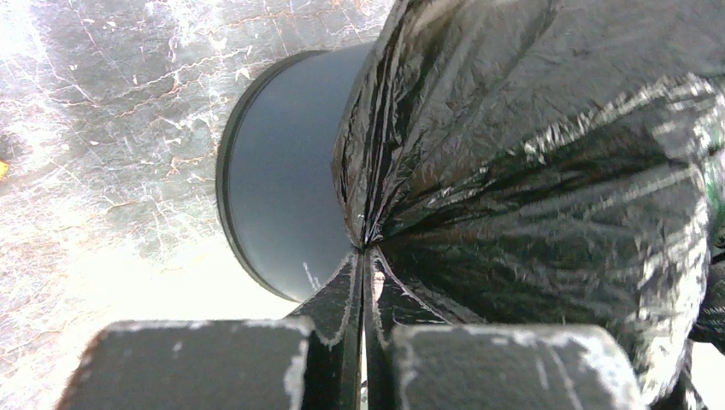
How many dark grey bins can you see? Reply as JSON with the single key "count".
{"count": 1}
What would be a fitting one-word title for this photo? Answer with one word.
Housekeeping
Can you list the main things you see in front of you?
I see a black plastic bag, a dark grey bin, a cracked-looking grey floor and my gripper's fingers.
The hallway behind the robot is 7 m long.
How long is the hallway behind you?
The hallway behind me is 7 m long.
How far away does the spot at pixel (x=458, y=296) sit from the point where this was shot? Measure in centimetres. Tell me briefly.
About 11.4 centimeters.
